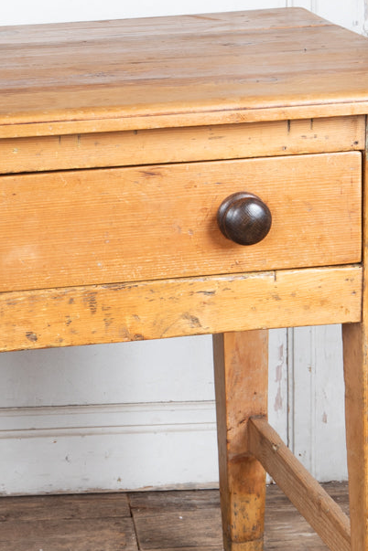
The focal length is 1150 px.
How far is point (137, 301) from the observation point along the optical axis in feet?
4.21

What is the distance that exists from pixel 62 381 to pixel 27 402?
9 centimetres

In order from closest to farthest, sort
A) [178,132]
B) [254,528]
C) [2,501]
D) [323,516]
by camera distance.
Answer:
[178,132] < [323,516] < [254,528] < [2,501]

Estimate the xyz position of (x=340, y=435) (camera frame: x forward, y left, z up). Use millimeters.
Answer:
(2420, -326, -335)

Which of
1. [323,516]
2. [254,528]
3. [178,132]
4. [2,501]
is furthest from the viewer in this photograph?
[2,501]

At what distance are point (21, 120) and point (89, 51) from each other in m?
0.43

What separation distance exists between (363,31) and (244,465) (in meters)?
0.92

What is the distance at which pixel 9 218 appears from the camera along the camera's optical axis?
4.07ft

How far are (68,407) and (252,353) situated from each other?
60 centimetres

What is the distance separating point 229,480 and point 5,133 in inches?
37.6

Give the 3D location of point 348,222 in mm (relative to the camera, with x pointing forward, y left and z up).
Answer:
(1312, -186, 60)

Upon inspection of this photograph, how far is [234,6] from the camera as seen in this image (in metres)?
2.25

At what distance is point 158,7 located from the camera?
7.38 feet

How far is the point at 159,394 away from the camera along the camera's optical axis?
239 cm

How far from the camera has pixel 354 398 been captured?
1391 millimetres

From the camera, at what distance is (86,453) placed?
94.0 inches

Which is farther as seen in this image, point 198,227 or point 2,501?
point 2,501

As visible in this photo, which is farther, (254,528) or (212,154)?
(254,528)

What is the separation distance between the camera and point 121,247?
1.27 metres

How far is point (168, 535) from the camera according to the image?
2194 millimetres

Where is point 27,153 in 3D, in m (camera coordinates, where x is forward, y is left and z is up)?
(1.23, 0.17, 0.13)

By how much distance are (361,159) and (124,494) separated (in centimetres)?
127

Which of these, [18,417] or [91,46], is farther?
[18,417]
